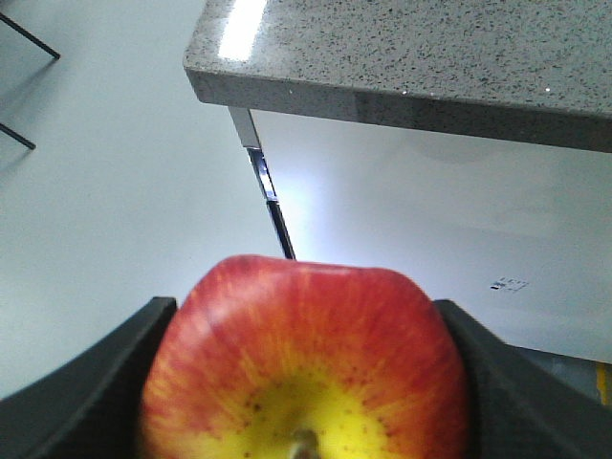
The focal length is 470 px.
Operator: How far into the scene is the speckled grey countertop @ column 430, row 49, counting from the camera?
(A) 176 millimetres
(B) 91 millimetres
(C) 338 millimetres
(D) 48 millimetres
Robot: C
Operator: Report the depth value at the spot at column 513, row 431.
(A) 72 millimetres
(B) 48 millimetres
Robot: A
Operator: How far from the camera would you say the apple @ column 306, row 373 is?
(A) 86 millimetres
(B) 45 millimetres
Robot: A
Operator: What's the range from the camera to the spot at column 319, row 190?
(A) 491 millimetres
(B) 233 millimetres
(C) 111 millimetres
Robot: A
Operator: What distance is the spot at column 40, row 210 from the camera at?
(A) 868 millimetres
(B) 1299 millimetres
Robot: B
